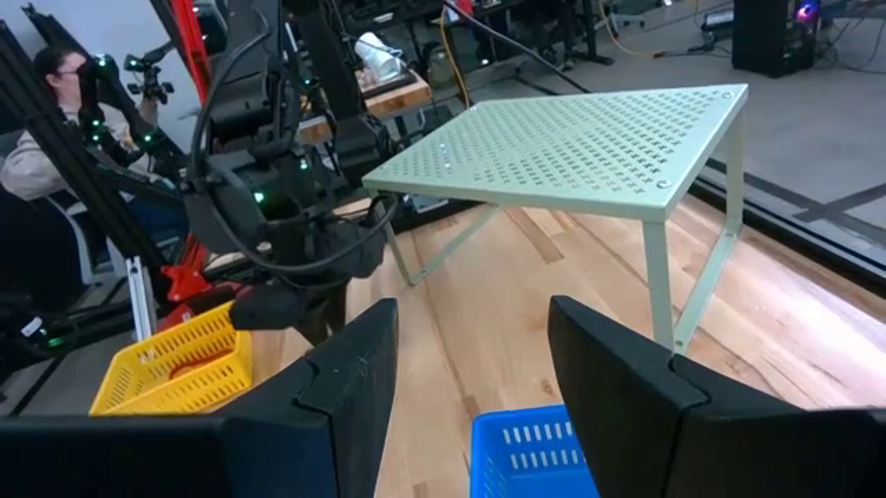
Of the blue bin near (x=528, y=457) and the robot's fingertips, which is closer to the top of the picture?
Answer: The robot's fingertips.
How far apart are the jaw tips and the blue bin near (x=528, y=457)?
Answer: 25.0 centimeters.
